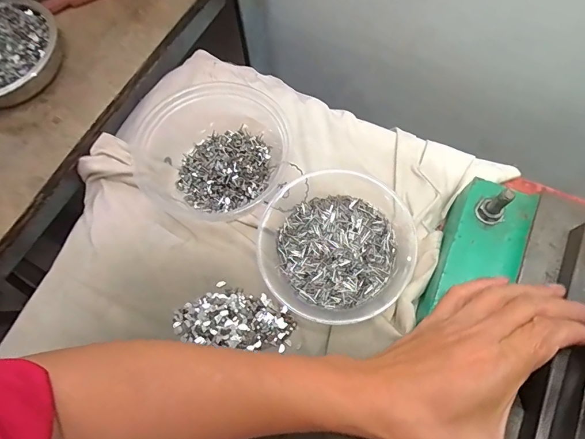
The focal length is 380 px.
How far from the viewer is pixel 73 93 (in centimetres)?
39.8

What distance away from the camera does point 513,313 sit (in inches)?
8.71

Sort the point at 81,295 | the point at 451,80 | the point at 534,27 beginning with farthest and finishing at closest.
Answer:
the point at 451,80 > the point at 534,27 > the point at 81,295

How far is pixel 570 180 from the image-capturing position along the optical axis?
1.734 feet

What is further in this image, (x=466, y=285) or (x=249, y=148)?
(x=249, y=148)

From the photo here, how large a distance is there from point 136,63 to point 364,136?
0.778ft

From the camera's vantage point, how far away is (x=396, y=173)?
36.8 centimetres

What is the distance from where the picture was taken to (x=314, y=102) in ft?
1.31

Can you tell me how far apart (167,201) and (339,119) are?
0.622 feet

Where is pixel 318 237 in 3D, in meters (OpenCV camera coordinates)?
(0.021, 0.015, 0.319)

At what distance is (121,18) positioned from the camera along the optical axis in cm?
39.4

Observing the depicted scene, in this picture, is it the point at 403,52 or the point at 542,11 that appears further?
the point at 403,52

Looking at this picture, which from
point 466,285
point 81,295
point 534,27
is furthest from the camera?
point 534,27

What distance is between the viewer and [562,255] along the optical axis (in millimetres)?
273

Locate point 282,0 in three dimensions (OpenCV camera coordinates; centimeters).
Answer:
(-1.3, -29.9, 52.5)

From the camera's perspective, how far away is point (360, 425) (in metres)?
0.21

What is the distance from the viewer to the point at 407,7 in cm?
45.1

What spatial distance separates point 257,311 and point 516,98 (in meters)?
0.40

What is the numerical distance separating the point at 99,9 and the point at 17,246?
9.81 inches

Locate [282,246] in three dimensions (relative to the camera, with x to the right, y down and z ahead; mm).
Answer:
(-8, 22, 321)

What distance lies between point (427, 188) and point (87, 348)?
30.0 centimetres

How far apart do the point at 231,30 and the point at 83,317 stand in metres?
0.41

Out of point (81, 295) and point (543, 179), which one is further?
point (543, 179)
